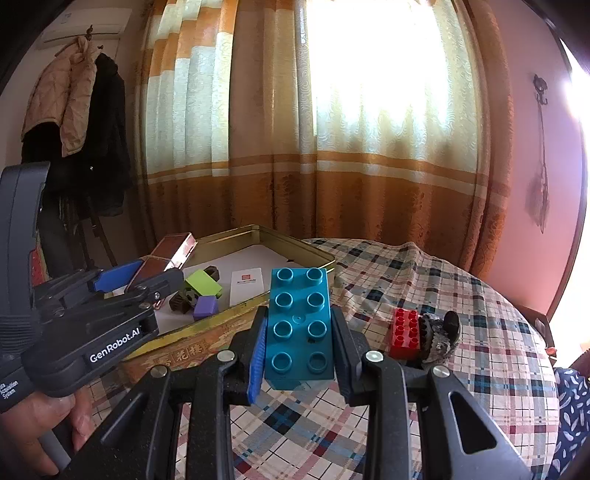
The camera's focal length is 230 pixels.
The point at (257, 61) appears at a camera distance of 22.8 in.
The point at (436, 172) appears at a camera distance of 22.1 in.
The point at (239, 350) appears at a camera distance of 3.2 in.
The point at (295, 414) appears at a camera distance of 6.0 in.
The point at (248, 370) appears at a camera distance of 2.7 in.
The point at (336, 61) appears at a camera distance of 20.6 in.
